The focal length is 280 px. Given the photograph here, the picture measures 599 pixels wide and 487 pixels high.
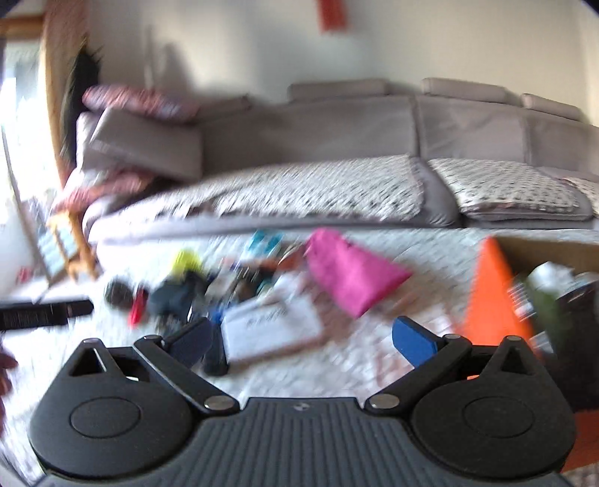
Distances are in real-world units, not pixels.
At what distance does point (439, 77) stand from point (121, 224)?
1.753 meters

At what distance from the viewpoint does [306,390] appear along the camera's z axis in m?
0.213

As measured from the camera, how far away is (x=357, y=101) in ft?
4.185

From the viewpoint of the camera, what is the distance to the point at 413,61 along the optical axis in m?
1.165

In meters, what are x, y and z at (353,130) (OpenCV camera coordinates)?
(0.262, -0.654, 1.329)

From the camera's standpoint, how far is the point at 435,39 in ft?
3.500

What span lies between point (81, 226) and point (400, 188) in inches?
60.25

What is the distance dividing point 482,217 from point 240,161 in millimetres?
1240

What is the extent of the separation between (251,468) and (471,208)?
3.009ft

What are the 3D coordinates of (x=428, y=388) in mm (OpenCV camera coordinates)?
(33, 35, 63)

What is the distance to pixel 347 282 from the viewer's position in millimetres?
304

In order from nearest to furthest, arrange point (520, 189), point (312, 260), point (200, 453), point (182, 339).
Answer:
point (200, 453)
point (182, 339)
point (312, 260)
point (520, 189)

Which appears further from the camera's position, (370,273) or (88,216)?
(88,216)

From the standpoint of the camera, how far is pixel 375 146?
1335 mm

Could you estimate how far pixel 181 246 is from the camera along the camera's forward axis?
50.8 cm

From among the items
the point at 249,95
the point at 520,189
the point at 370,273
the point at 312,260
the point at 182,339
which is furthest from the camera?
the point at 249,95

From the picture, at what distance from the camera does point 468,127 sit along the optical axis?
3.941 feet

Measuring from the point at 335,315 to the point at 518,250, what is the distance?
7.83 inches

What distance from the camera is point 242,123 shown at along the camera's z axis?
140.3 cm

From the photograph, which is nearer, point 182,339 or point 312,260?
point 182,339

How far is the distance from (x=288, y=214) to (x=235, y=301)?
0.559m

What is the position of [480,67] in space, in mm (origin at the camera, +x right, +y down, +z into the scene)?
(1018, -1090, 1080)
